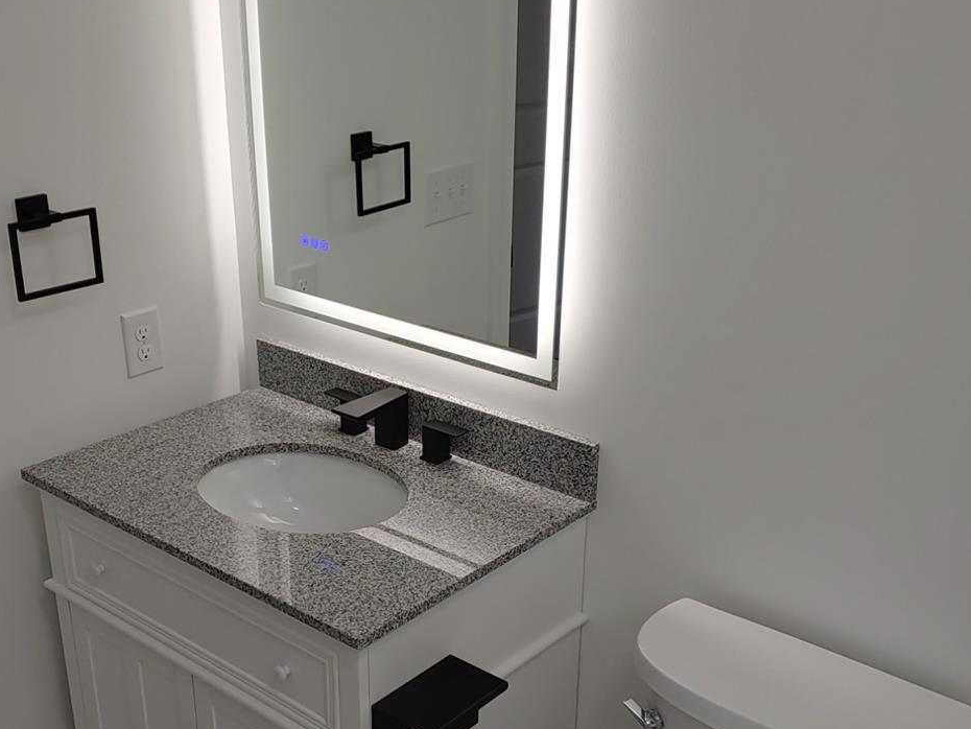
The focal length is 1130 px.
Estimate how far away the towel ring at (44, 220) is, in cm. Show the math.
Edge pixels: (43, 194), (43, 299)
Actual span: about 17.8 cm
Span in pixels = 299 - 194 = 105 px
Depth = focal length * actual span / span in pixels = 1130 * 17.8 / 105 = 191.6 cm
